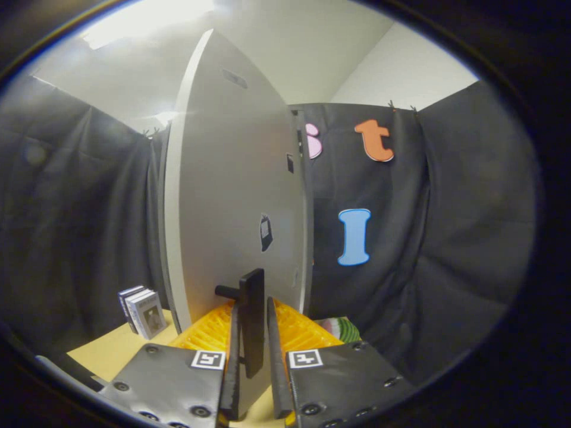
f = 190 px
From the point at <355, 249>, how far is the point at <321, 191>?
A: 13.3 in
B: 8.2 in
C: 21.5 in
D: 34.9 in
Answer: A
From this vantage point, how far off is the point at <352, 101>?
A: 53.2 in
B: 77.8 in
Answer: A
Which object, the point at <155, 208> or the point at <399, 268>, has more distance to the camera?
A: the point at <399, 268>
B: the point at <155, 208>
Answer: B
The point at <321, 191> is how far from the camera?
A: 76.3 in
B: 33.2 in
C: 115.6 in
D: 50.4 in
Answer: B
